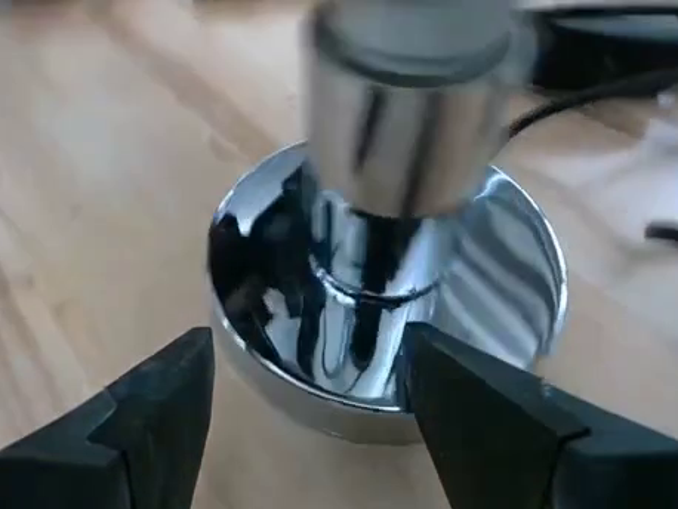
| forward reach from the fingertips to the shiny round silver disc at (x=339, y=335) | 0.7cm |
